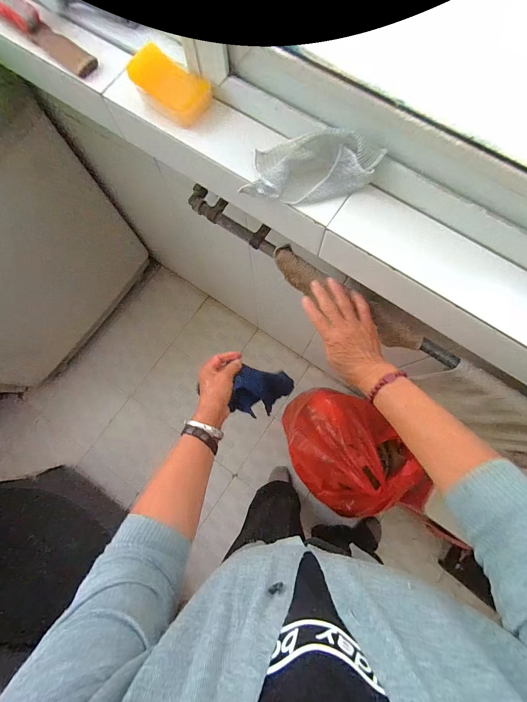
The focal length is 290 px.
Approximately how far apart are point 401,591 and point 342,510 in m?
0.724

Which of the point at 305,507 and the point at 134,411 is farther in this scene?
the point at 134,411

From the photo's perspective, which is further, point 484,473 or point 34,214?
point 34,214

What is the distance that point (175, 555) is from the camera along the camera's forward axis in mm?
332

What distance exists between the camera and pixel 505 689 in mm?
170

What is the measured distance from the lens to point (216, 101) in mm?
395

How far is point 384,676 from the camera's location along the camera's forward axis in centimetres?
17.5

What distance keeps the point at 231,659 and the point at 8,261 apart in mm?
1174

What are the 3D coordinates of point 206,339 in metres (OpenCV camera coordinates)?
(-0.251, -0.049, 1.280)

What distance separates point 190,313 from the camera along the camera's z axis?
1.288 meters

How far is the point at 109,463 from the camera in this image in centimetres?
117.4

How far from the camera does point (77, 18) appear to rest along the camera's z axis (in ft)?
1.388

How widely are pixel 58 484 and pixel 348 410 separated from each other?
3.174ft

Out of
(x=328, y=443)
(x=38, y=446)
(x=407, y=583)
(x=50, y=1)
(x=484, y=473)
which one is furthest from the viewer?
(x=38, y=446)

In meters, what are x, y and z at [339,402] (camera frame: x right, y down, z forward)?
(0.246, 0.168, 0.946)

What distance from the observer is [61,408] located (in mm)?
1219

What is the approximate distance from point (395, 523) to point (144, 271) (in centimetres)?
139.8

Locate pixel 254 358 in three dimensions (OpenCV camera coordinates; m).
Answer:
(-0.038, 0.034, 1.257)

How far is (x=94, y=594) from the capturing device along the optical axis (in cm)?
24.8

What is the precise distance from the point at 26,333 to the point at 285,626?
1277 millimetres

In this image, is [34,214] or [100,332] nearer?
[34,214]

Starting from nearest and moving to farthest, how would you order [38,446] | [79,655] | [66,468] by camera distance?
[79,655] < [66,468] < [38,446]

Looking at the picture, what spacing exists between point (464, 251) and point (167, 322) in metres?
1.133
